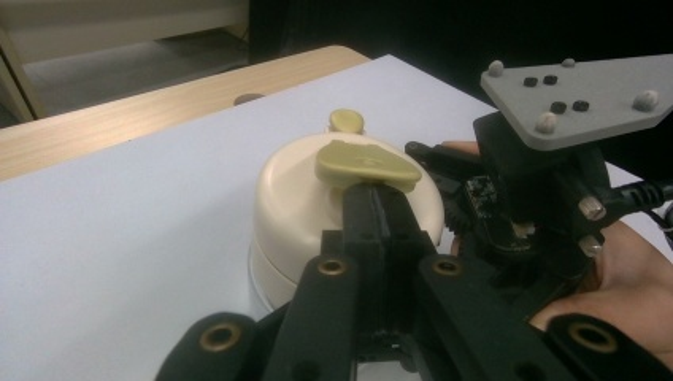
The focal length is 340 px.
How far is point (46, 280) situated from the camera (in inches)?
7.99

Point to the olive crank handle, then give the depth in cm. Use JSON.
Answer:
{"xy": [365, 164], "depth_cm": 10.1}

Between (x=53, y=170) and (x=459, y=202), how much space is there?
11.59 inches

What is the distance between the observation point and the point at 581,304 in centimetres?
10.8

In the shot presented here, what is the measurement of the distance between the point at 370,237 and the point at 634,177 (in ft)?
1.531

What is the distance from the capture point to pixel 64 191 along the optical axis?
250mm

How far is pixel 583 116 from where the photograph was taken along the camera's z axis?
10.6cm

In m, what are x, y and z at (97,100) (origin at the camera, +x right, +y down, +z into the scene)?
(-0.924, -0.346, 1.325)

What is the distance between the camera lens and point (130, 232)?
0.236 m

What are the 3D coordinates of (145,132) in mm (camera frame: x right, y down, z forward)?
(-192, -58, 345)

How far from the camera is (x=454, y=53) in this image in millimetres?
626

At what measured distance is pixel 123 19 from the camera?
121.2 cm

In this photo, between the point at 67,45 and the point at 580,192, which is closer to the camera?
the point at 580,192

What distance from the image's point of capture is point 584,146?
111 millimetres

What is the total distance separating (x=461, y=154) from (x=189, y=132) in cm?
25.0

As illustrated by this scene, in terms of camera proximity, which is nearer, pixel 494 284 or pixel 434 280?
pixel 434 280

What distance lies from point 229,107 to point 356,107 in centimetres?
14.9

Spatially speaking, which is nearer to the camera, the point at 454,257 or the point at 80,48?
the point at 454,257
